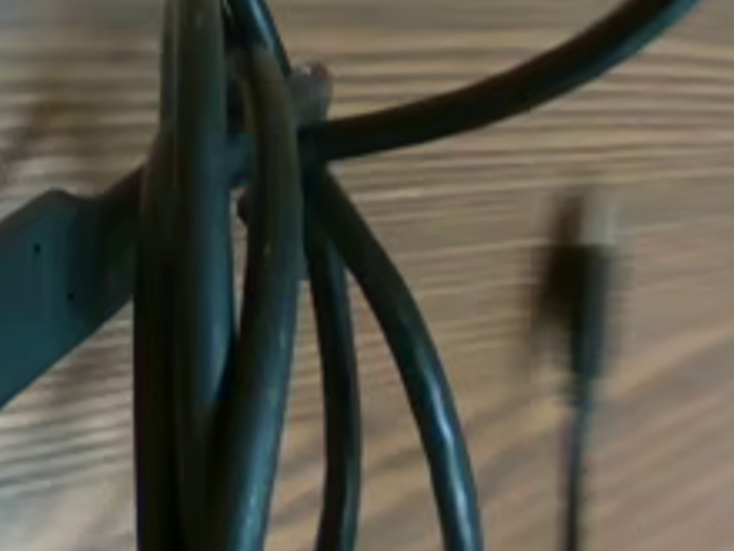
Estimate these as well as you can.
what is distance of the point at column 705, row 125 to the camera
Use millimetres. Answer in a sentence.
In this image, the depth of the point at column 705, row 125 is roughly 278 mm.
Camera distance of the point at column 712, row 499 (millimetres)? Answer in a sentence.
The camera is separated from the point at column 712, row 499 by 325 mm.
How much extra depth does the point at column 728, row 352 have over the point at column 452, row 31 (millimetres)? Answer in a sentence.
How much farther the point at column 728, row 352 is than the point at column 452, row 31 from the camera: 92 mm.
